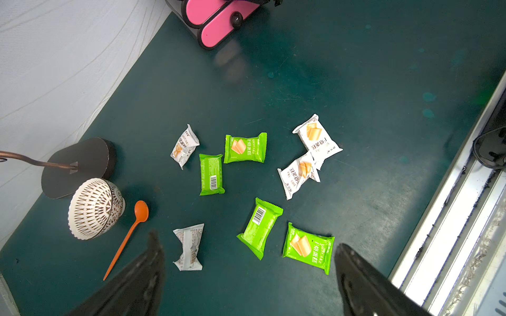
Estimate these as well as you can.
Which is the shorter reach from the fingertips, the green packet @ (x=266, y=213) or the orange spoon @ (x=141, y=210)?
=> green packet
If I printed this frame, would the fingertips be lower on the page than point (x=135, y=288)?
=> no
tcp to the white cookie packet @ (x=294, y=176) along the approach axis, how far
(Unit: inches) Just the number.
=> 7.7
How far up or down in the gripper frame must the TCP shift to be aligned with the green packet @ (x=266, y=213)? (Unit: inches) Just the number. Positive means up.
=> -5.4
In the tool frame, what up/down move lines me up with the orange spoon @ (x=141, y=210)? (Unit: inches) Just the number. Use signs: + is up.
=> -7.1
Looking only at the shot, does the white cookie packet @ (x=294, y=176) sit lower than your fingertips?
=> no
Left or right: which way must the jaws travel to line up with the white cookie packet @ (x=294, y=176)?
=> right
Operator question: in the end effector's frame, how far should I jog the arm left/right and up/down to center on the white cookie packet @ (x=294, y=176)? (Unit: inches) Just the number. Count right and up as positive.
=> 3.0, -3.4
